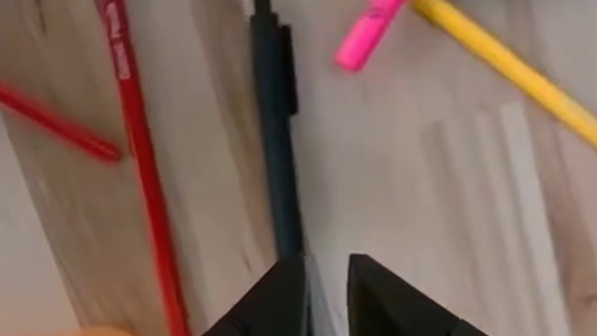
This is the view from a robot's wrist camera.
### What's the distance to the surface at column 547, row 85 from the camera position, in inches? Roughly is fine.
Roughly 7 inches.

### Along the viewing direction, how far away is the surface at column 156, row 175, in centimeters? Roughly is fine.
Roughly 17 centimeters.

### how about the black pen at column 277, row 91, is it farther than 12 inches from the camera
Nope.

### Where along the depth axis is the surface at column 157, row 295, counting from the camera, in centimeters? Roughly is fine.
Roughly 18 centimeters.

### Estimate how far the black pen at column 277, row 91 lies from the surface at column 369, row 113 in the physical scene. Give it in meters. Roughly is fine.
Roughly 0.03 meters.

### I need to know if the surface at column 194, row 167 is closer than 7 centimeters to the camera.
Nope.

